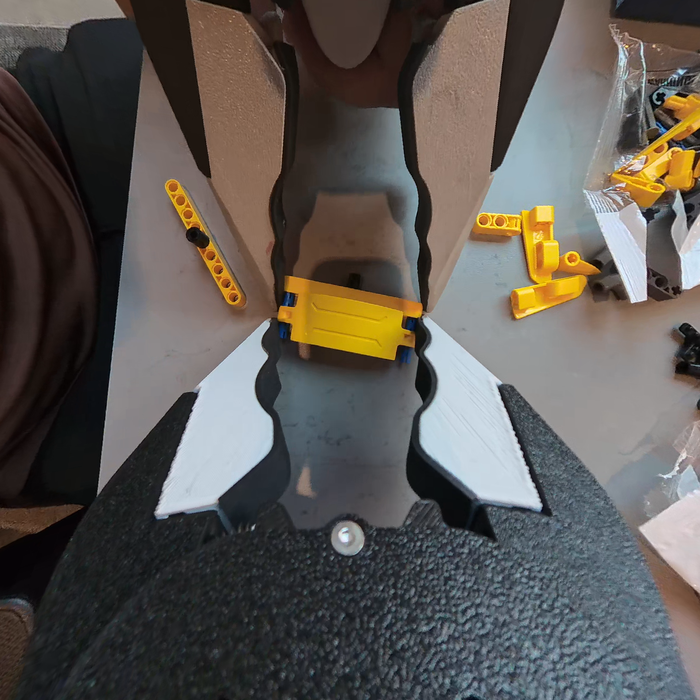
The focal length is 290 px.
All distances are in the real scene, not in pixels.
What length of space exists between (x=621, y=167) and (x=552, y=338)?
90 mm

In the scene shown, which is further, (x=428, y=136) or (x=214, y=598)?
(x=428, y=136)

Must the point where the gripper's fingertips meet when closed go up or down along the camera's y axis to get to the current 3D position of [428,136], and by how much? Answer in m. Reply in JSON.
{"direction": "up", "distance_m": 0.052}

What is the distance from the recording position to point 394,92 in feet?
0.364

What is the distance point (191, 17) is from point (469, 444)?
128mm

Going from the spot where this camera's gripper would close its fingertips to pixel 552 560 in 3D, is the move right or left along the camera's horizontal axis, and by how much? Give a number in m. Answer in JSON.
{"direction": "right", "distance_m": 0.037}

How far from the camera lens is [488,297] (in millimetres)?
152

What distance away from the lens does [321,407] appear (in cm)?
15.1

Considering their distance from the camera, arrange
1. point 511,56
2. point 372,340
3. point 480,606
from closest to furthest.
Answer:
point 480,606 < point 511,56 < point 372,340

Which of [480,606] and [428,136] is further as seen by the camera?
[428,136]

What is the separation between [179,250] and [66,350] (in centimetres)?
16.9

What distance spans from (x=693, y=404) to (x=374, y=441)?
16.2 cm

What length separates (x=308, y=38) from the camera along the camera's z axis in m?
0.101

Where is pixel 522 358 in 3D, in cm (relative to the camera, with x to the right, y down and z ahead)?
(8.9, 0.4, 15.1)

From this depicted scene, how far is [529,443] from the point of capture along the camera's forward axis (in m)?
0.074

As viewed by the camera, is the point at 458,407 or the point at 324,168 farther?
the point at 324,168

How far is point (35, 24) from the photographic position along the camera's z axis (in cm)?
88.1

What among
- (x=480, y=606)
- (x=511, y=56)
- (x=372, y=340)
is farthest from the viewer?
(x=372, y=340)

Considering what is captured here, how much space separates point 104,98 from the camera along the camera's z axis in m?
0.260

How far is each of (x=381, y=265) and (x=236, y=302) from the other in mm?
76

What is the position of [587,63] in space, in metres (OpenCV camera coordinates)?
(0.125, -0.151, 0.155)

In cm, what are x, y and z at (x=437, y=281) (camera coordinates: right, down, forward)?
(3.8, -2.9, 12.6)

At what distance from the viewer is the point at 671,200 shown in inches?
5.83

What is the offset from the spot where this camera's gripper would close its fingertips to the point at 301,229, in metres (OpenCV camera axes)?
(-0.025, -0.050, 0.002)

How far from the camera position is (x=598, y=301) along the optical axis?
151mm

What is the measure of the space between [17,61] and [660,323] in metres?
0.539

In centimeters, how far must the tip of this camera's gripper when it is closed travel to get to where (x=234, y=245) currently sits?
7.3
